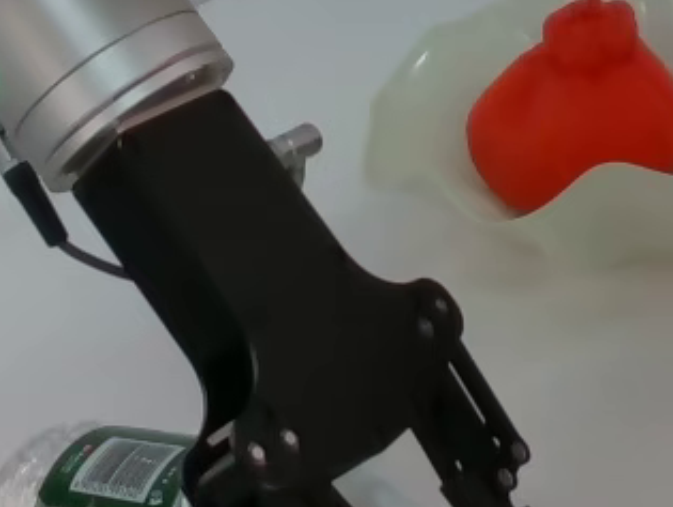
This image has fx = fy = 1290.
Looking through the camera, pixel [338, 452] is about 27.2 centimetres away.
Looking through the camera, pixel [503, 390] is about 45.0 centimetres away.
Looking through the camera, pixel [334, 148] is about 66.8 centimetres away.
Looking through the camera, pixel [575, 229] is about 45.8 centimetres away.
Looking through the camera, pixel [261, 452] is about 26.2 centimetres away.
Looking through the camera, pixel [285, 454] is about 26.4 centimetres away.
